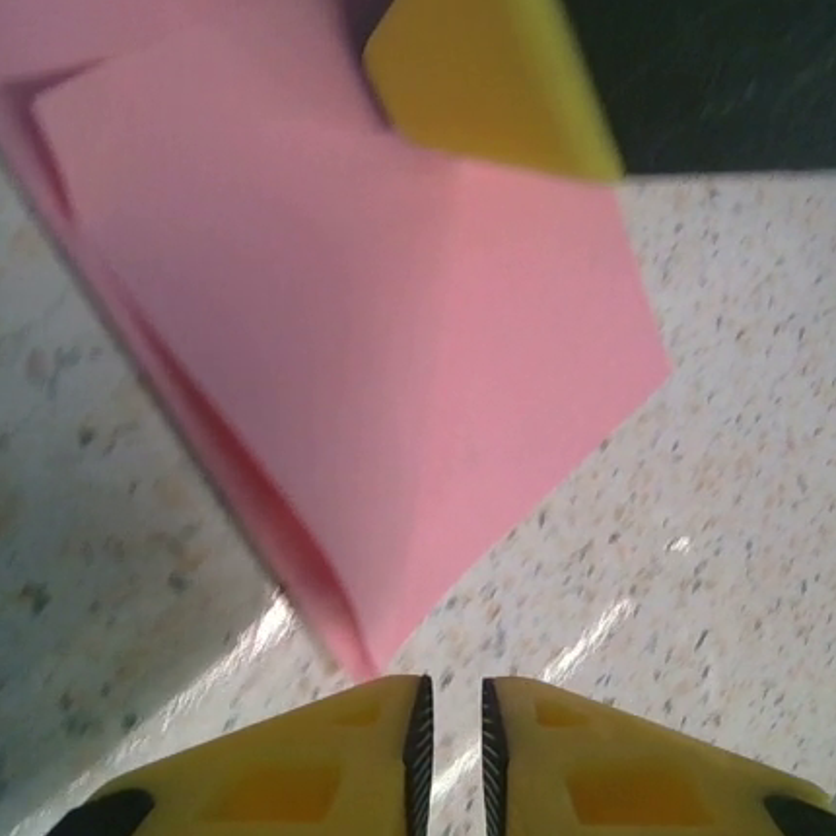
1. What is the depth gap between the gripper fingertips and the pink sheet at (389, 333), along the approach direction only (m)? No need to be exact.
Something like 0.04 meters.
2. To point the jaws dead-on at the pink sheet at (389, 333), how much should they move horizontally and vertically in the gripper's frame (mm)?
The in-plane displacement from the gripper axis to the pink sheet at (389, 333) amounts to 11 millimeters to the left and 33 millimeters up.
